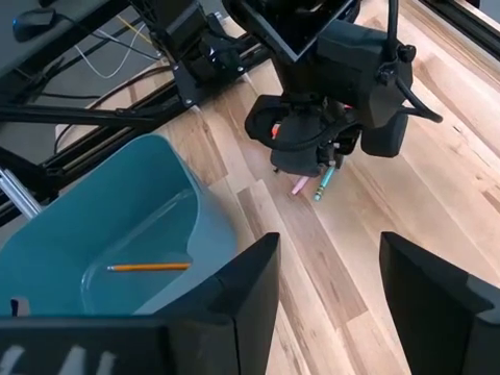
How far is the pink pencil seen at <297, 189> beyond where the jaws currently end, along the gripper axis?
Approximately 34 cm.

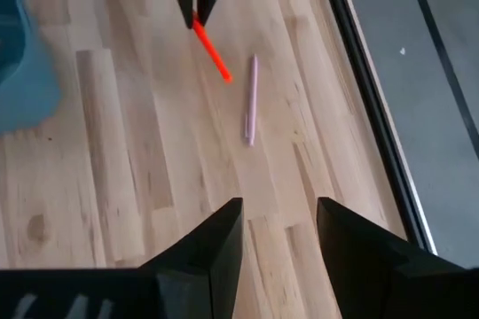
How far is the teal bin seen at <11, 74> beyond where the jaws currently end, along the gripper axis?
Approximately 17 cm.

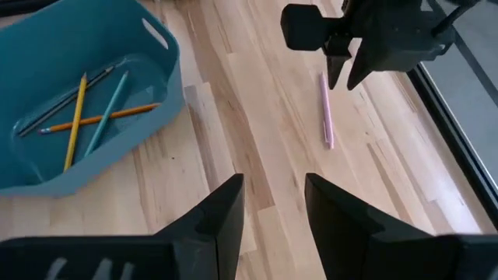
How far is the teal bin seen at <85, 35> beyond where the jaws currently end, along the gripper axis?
Approximately 29 cm.

